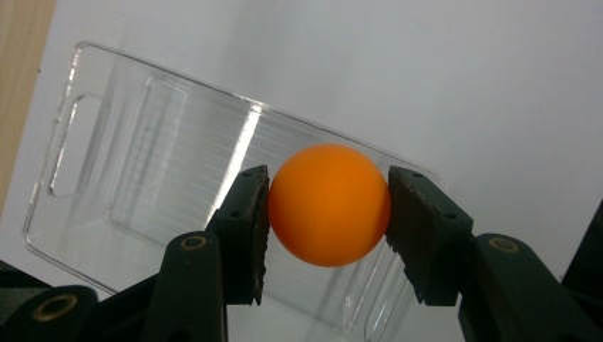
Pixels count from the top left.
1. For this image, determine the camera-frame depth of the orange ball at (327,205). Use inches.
3.1 inches.
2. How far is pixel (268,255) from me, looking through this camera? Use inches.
11.0 inches.
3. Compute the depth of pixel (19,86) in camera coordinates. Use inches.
13.1 inches.
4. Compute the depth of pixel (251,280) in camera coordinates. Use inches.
2.9 inches.
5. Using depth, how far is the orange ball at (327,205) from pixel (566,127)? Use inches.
9.8 inches.
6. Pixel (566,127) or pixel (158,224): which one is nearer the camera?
Pixel (566,127).
